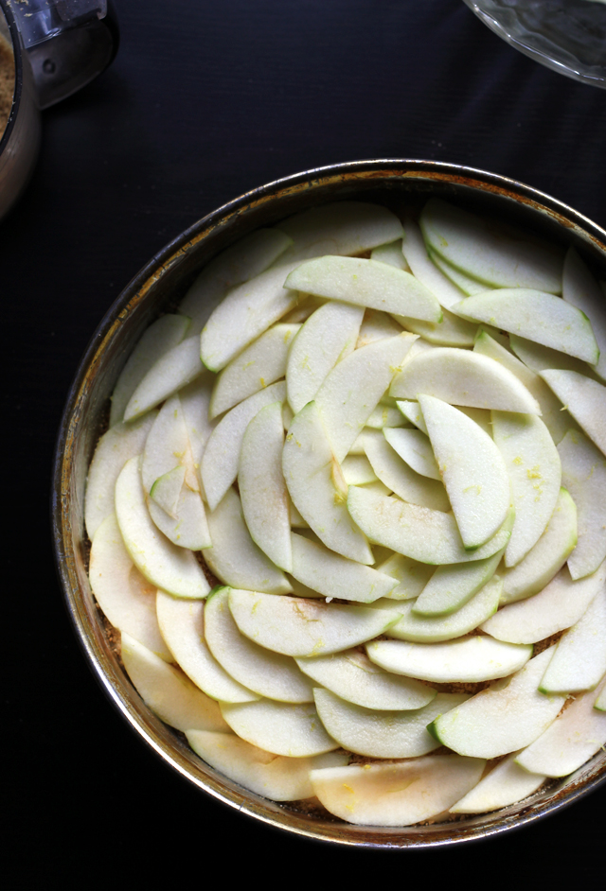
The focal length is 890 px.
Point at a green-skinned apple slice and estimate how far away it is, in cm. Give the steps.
Location: (305, 623)
Endpoints: (233, 616), (384, 629)
Apparent size = sqrt((384 - 233)**2 + (629 - 616)**2) = 152 px
True size ~ 5.7 cm
Depth = focal length * true size / apparent size = 890 * 5.7 / 152 = 33.4 cm
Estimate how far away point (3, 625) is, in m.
0.386
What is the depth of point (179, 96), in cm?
38.8
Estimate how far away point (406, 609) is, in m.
0.336
